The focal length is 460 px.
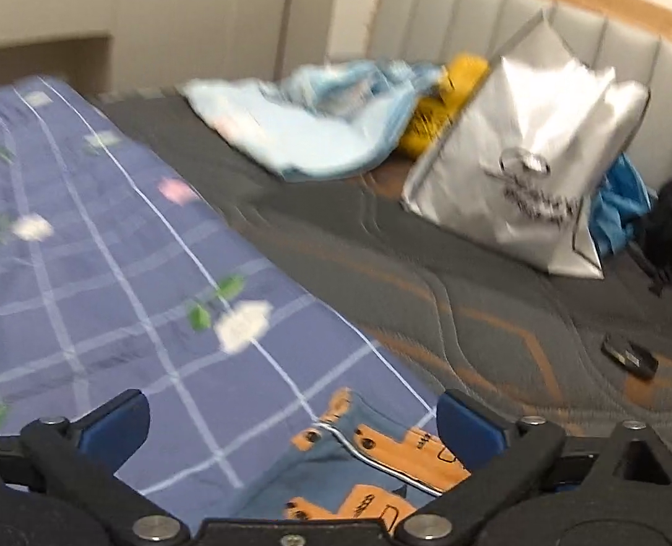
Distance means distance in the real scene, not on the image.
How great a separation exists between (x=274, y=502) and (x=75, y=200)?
408 millimetres

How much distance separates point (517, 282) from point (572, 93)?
0.262 metres

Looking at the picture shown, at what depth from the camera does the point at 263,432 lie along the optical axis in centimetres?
26.6

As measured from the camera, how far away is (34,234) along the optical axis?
0.398 m

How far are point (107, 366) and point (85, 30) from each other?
4.853 feet

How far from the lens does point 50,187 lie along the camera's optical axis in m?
0.480

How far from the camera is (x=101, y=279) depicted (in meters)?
0.359

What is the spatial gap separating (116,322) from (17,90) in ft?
2.711

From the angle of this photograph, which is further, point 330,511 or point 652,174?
point 652,174

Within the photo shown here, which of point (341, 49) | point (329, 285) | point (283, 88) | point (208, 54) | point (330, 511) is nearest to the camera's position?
point (330, 511)

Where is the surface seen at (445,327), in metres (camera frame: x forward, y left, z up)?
(0.464, -0.112, -0.055)

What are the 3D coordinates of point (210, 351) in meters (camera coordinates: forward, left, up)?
(0.314, 0.088, -0.056)

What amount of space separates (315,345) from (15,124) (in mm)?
701

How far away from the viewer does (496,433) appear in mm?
102

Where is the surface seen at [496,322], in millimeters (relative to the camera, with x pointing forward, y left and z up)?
(483, -176, -53)

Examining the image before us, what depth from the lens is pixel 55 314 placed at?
315mm

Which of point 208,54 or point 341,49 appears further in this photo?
point 341,49

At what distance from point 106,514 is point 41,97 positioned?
0.972 metres

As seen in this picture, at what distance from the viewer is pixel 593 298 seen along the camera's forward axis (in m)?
0.583

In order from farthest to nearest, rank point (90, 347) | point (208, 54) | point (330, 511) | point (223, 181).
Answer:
1. point (208, 54)
2. point (223, 181)
3. point (90, 347)
4. point (330, 511)

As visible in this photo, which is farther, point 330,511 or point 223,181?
point 223,181

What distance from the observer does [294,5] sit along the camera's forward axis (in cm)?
175.5

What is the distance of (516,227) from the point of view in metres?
0.583
